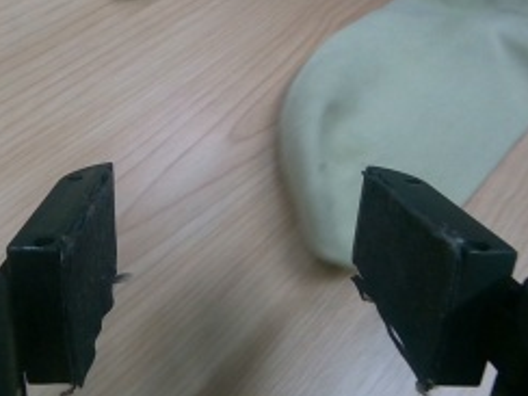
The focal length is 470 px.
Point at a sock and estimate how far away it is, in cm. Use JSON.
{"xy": [418, 94], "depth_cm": 17.9}
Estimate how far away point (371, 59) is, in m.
0.19
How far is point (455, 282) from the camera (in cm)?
7.1
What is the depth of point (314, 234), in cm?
14.3
